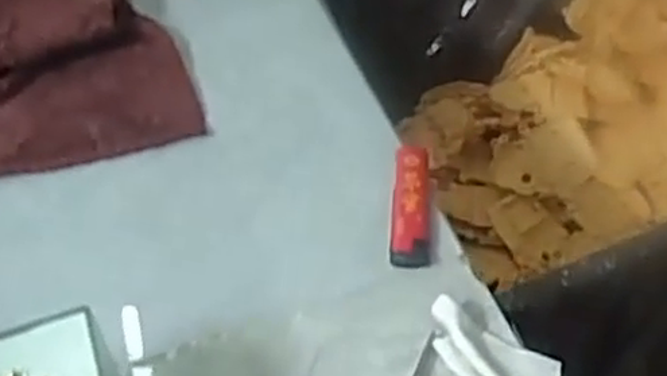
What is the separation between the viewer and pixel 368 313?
0.423 meters

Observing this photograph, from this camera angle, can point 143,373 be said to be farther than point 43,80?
No

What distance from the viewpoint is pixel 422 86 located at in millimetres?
904

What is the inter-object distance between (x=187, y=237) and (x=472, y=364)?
0.554ft

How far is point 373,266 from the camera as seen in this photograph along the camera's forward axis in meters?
0.441

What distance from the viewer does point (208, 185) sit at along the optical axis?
1.629ft

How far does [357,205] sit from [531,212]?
0.385 m

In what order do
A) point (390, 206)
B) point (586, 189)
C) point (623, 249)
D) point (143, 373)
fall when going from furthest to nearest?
point (586, 189) > point (623, 249) > point (390, 206) > point (143, 373)

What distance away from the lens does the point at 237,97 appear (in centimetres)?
54.4

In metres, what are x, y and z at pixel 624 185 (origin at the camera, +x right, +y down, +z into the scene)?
(0.276, -0.003, 0.821)

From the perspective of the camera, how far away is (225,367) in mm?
415

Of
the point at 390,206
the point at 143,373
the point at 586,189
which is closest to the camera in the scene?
the point at 143,373

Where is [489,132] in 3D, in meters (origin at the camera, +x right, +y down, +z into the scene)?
(0.154, -0.054, 0.863)

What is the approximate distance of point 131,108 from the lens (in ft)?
1.767

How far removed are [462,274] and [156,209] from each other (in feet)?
0.556

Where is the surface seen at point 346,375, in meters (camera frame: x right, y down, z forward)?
(0.006, 0.085, 0.402)

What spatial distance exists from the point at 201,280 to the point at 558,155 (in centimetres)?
48.4

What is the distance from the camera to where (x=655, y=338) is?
2.027ft

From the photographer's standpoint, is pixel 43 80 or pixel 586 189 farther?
pixel 586 189

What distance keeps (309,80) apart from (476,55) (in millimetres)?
395

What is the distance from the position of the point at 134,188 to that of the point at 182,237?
48 millimetres

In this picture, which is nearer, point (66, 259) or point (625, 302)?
point (66, 259)

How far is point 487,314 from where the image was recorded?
16.30 inches
